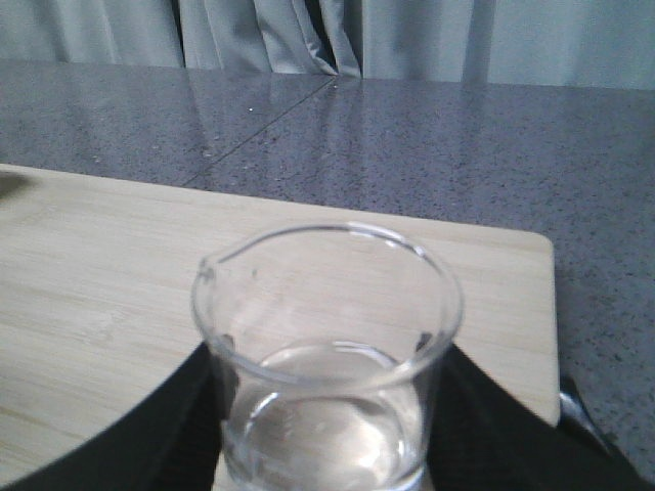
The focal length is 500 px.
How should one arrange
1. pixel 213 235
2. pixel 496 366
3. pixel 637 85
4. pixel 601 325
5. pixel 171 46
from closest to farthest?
pixel 496 366 < pixel 601 325 < pixel 213 235 < pixel 637 85 < pixel 171 46

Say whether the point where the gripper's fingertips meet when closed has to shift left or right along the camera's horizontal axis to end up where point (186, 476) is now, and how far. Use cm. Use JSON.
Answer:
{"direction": "left", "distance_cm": 2.4}

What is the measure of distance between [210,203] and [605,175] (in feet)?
0.783

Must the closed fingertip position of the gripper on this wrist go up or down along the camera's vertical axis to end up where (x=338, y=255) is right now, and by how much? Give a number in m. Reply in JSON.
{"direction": "up", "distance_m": 0.023}

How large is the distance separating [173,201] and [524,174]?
0.698 feet

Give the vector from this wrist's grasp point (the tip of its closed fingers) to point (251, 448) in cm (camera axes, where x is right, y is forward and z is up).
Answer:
(-2.0, 0.6, -2.1)

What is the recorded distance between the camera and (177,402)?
0.276 feet

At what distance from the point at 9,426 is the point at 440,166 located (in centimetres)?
27.2

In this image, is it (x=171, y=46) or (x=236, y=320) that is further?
(x=171, y=46)

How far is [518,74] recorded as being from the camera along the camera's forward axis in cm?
51.4

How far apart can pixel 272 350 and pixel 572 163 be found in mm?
261

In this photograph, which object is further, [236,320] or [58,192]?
[58,192]

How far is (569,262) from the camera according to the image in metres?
0.230

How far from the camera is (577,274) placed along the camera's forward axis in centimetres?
22.2

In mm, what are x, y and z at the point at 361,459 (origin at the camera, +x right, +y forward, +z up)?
(7, 123, -55)

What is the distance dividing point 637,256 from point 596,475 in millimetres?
200

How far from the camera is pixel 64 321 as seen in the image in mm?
177

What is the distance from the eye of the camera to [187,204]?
0.849 ft

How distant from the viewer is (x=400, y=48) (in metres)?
0.532

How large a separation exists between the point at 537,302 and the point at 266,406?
0.102 m

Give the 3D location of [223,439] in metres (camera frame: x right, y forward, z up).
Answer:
(-0.023, 0.106, -0.043)

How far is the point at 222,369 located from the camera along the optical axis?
0.101m

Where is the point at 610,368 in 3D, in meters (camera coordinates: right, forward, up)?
(0.095, 0.173, -0.046)

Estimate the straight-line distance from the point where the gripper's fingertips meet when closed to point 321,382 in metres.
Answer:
0.011

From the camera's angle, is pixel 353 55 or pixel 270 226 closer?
pixel 270 226

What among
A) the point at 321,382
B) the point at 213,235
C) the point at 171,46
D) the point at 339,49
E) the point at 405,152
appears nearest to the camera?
the point at 321,382

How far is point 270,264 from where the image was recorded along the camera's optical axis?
19.4cm
